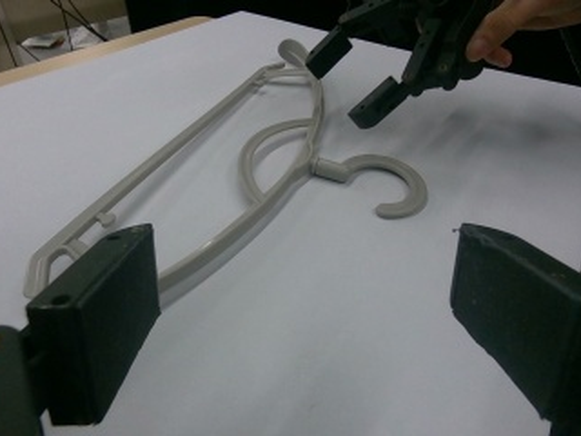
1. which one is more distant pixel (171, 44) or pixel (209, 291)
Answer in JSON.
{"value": "pixel (171, 44)"}
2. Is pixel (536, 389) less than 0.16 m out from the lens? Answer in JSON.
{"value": true}
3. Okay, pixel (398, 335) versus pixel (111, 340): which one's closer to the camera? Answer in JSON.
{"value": "pixel (111, 340)"}
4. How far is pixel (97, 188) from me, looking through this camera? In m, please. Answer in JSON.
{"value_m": 0.268}
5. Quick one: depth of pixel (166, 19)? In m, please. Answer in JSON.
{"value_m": 1.374}
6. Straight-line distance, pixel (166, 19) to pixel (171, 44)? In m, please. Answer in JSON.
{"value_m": 1.044}
